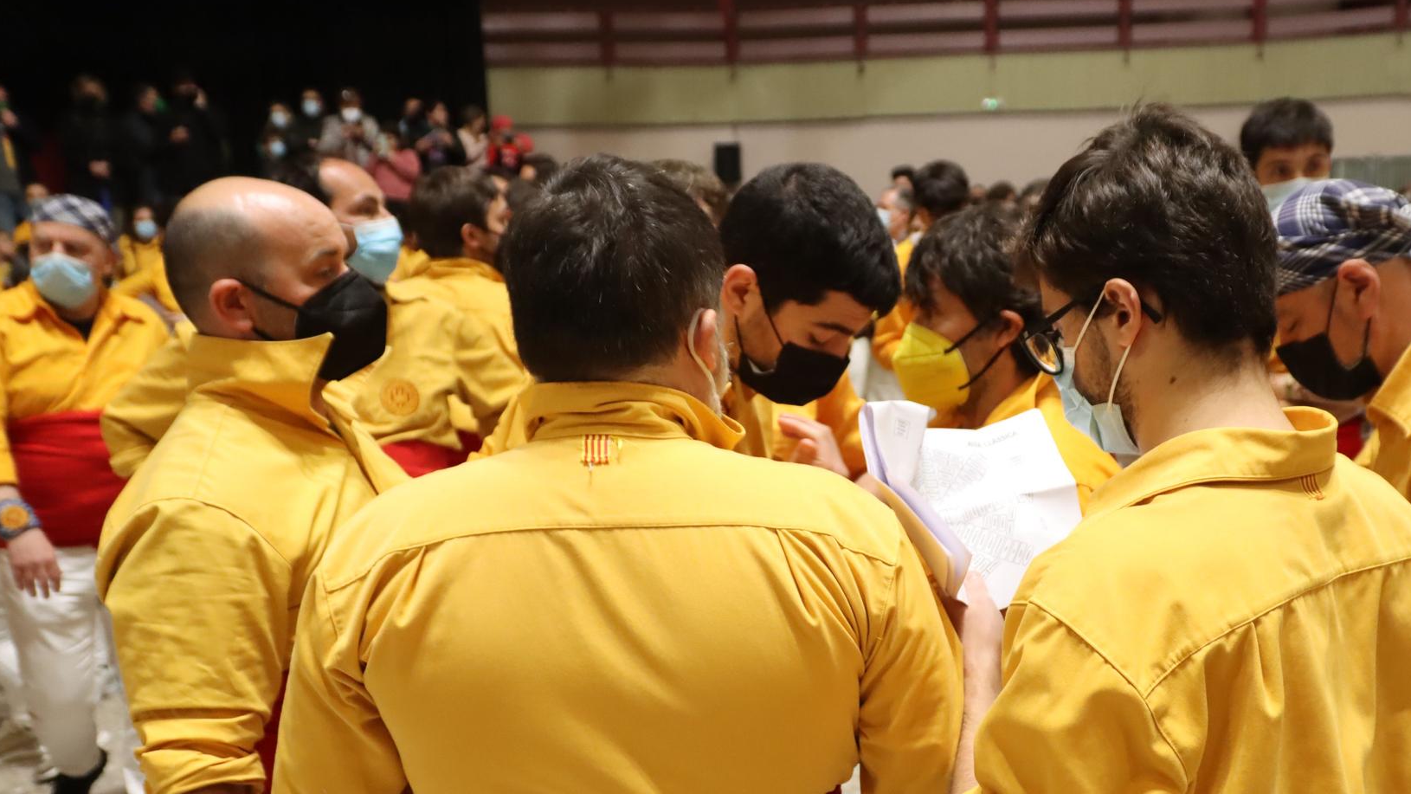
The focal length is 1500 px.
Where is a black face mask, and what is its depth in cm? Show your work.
Position in the image: (341, 320)
Edges: (241, 282), (388, 338)
Size in pixels = sqrt((388 - 241)^2 + (338 - 282)^2) = 157 px
Physical size: about 17.6 cm
Depth = focal length * physical size / size in pixels = 1500 * 17.6 / 157 = 168.2 cm
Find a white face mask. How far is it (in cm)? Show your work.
Position in the image: (1091, 412)
Edges: (1087, 312), (1113, 455)
Size in pixels = sqrt((1113 - 1087)^2 + (455 - 312)^2) = 145 px
Physical size: about 12.6 cm
Depth = focal length * physical size / size in pixels = 1500 * 12.6 / 145 = 130.3 cm
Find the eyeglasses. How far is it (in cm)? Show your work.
Position in the image: (1053, 339)
Edges: (1027, 350), (1150, 305)
Size in pixels = sqrt((1150 - 1027)^2 + (350 - 305)^2) = 131 px
Physical size: about 11.3 cm
Depth = focal length * physical size / size in pixels = 1500 * 11.3 / 131 = 129.4 cm
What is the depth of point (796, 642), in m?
1.202
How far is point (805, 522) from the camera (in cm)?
122.0
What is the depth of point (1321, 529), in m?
1.144
